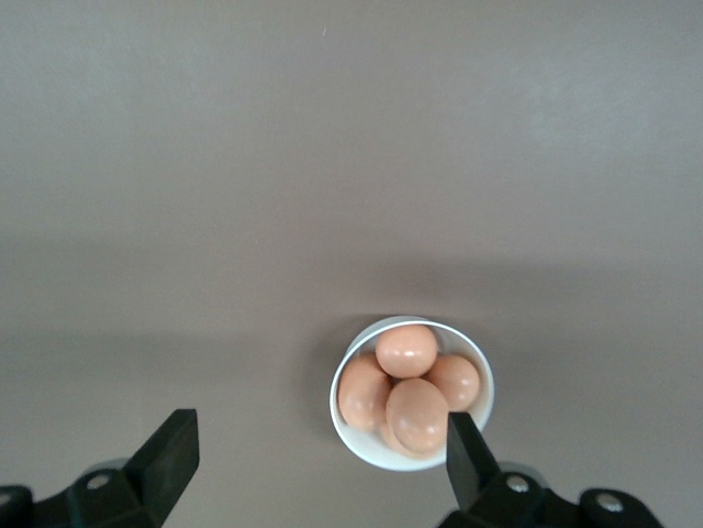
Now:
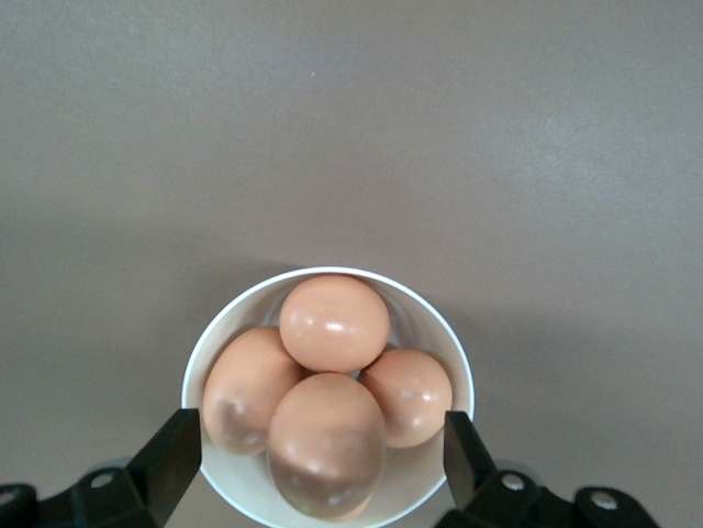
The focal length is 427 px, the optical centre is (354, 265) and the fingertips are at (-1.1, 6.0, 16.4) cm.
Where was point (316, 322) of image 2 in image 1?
[399, 353]
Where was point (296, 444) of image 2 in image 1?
[404, 420]
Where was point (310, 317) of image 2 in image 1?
[395, 350]
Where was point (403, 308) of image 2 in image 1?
[443, 332]
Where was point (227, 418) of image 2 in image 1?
[358, 412]
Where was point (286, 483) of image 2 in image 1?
[404, 438]
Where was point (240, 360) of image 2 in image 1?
[357, 379]
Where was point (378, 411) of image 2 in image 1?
[441, 395]
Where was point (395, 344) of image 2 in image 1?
[442, 352]
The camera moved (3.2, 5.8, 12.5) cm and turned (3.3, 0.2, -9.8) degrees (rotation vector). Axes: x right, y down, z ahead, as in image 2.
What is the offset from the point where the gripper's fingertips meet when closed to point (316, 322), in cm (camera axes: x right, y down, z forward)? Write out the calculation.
Same point in image 1: (399, 353)
Lens distortion: small
Without the rotation = (399, 353) rotated by (-3.3, -0.2, 9.8) degrees = (380, 385)
Parallax in x = 380 - 316 = 64 px
Pixels from centre = 380 - 354 = 26 px
Depth = (focal length * move right - pixels from centre * move ahead) / parallax = (427 * 3.2 - 26 * 12.5) / 64 = (1366.4 - 325) / 64 = 1041.4 / 64 = 16.3 cm
Right of the camera = (x - centre x) * depth / focal length = (316 - 354) * 16.3 / 427 = -1.5 cm
Down from the camera = (y - centre y) * depth / focal length = (322 - 265) * 16.3 / 427 = 2.2 cm
Offset = (right, down, depth) - fingertips = (-1.5, 2.2, 16.3) - (-1.1, 6.0, 16.4) = (-0.4, -3.8, -0.1) cm
Is that point where the fingertips would close? no
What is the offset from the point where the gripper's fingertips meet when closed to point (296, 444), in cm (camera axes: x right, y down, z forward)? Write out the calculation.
Same point in image 1: (404, 420)
Lens distortion: small
Without the rotation = (404, 420) rotated by (-3.3, -0.2, 9.8) degrees = (374, 455)
Parallax in x = 374 - 296 = 78 px
Pixels from centre = 374 - 354 = 20 px
Depth = (focal length * move right - pixels from centre * move ahead) / parallax = (427 * 3.2 - 20 * 12.5) / 78 = (1366.4 - 250) / 78 = 1116.4 / 78 = 14.3 cm
Right of the camera = (x - centre x) * depth / focal length = (296 - 354) * 14.3 / 427 = -1.9 cm
Down from the camera = (y - centre y) * depth / focal length = (444 - 265) * 14.3 / 427 = 6.0 cm
Offset = (right, down, depth) - fingertips = (-1.9, 6.0, 14.3) - (-1.1, 6.0, 16.4) = (-0.8, 0.0, -2.1) cm
Is that point where the fingertips would close? yes
